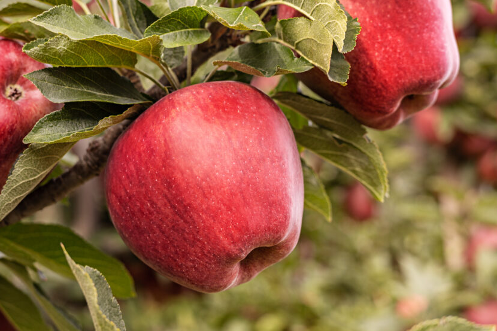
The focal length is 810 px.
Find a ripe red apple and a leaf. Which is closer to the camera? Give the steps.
Ripe red apple: pixel (208, 186), depth ≈ 28.9 cm
Leaf: pixel (52, 252), depth ≈ 36.6 cm
Depths: 28.9 < 36.6
Closer to the camera: ripe red apple
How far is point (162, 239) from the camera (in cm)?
29.7
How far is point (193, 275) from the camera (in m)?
0.299
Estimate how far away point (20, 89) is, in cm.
33.3
